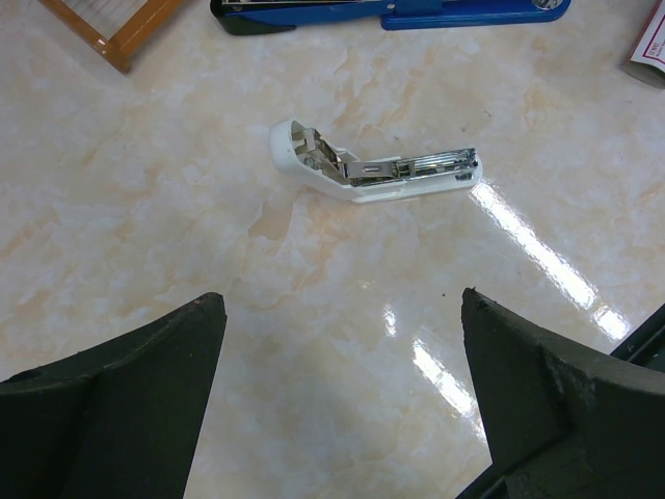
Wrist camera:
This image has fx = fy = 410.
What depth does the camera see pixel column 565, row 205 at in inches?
I'd estimate 12.2 inches.

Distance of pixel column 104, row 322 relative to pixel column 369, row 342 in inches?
Roughly 8.3 inches in a straight line.

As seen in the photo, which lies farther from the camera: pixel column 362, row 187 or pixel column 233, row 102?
Pixel column 233, row 102 lies farther out.

